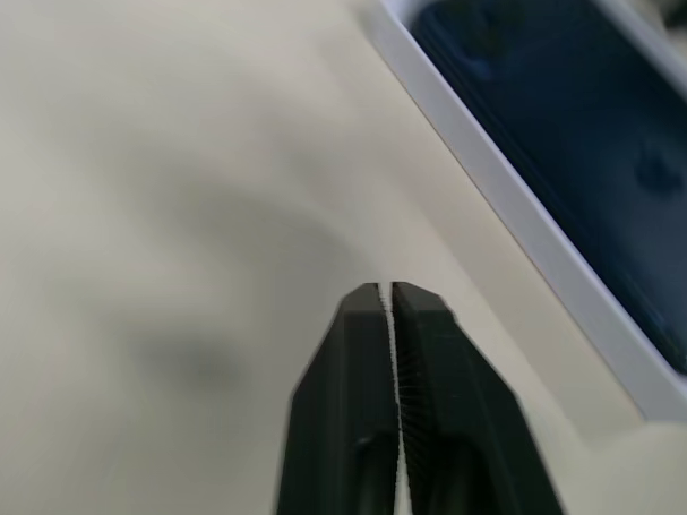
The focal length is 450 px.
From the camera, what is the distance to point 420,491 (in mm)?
65

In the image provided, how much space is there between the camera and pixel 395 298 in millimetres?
90

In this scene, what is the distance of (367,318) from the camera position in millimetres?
75

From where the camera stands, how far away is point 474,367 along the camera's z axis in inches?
2.65

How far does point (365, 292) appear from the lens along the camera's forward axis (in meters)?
0.090

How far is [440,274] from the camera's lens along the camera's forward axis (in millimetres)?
147

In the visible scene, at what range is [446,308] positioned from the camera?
8.0 centimetres

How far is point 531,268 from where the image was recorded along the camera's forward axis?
0.497 feet
